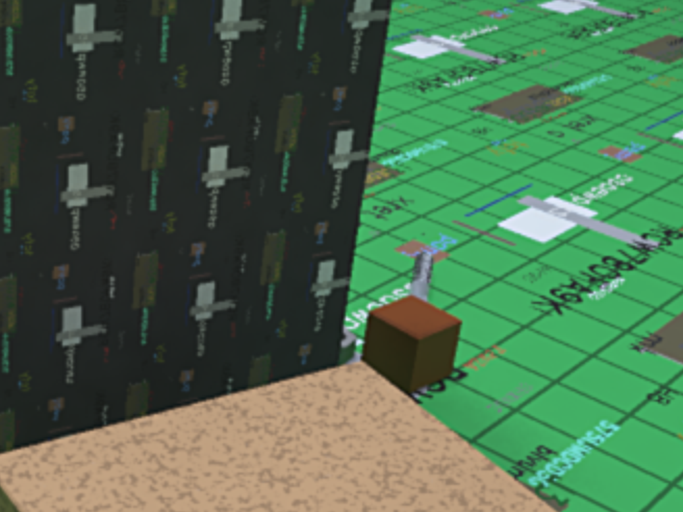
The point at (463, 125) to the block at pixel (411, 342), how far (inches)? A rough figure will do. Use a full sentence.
The estimated distance from the block at pixel (411, 342) to the point at (463, 125) is 14 in.
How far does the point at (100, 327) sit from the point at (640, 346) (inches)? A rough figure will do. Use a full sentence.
Measured in 3D, the distance from the point at (640, 346) to the point at (100, 327) is 12 in.
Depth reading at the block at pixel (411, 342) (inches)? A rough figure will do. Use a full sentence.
The picture puts the block at pixel (411, 342) at a depth of 22 in.
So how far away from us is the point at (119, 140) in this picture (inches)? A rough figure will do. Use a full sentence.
In camera coordinates, the point at (119, 140) has a depth of 16 in.
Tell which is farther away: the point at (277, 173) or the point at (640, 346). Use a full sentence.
Out of the point at (277, 173) and the point at (640, 346), the one further from the camera is the point at (640, 346).
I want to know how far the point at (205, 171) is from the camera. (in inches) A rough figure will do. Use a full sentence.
The scene depth at the point at (205, 171) is 17 in.
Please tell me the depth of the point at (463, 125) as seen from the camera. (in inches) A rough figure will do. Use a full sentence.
In this image, the depth of the point at (463, 125) is roughly 36 in.
